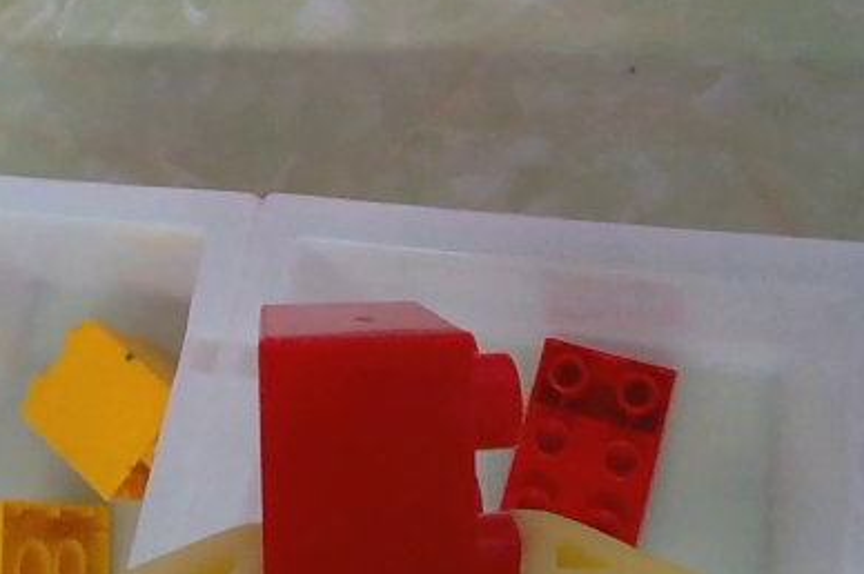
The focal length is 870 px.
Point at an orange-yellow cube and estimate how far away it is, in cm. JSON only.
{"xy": [7, 557], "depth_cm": 20.6}
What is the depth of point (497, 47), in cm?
26.6
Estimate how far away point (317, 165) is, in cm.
27.0
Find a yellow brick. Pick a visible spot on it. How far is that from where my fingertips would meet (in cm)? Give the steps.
Where the fingertips would meet: pixel (390, 563), depth: about 9.3 cm
Yellow brick: pixel (96, 406), depth: about 22.7 cm
Forward = object depth - fingertip depth = 22.7 - 9.3 = 13.4 cm
Right of the fingertips: about -7.4 cm
Down from the fingertips: about 1.1 cm
Straight-line distance = sqrt(forward^2 + right^2 + down^2) = sqrt(13.4^2 + (-7.4)^2 + 1.1^2) = 15.3 cm
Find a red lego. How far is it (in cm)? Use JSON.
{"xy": [586, 450], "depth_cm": 20.1}
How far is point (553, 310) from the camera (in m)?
0.188
